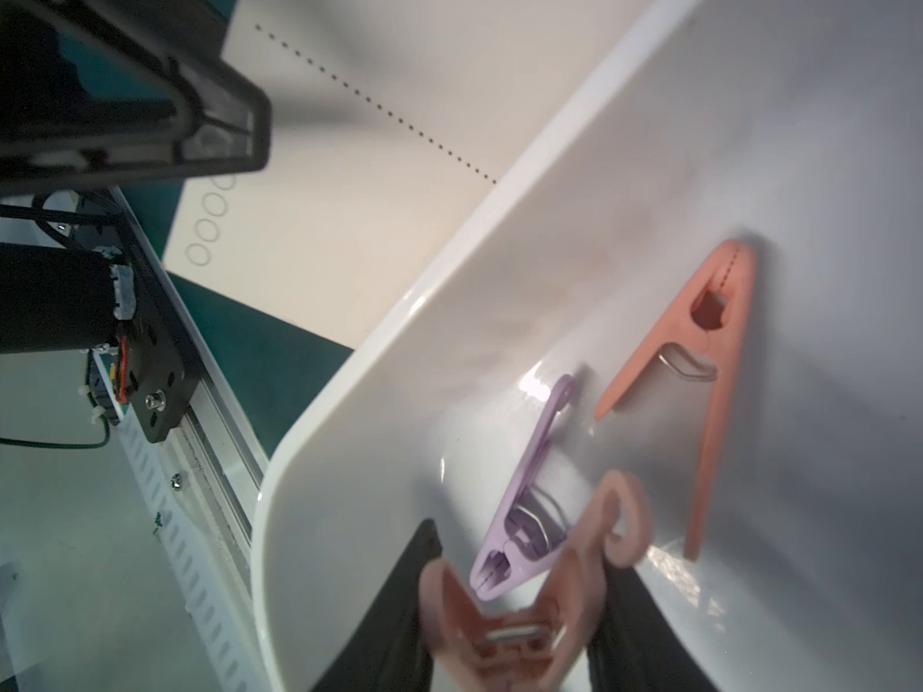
the white tray at <841, 133> forward offset from the gripper tips along the approach axis ... 4.3 centimeters.
the white tray at <841, 133> left or right of hand ... Right.
forward distance from the fingertips along the approach axis to the orange clothespin at <702, 323> ... 3.1 centimeters.
the purple clothespin at <521, 544> forward distance from tips along the approach axis ... 2.5 centimeters.
the orange clothespin at <702, 323> left-right relation to gripper ... Right.
lateral and vertical fingertip move to the pink clothespin at <518, 652> ... 0.3 centimeters right / 0.6 centimeters down.
the purple clothespin at <521, 544> sideways distance from gripper ... 0.6 centimeters right.
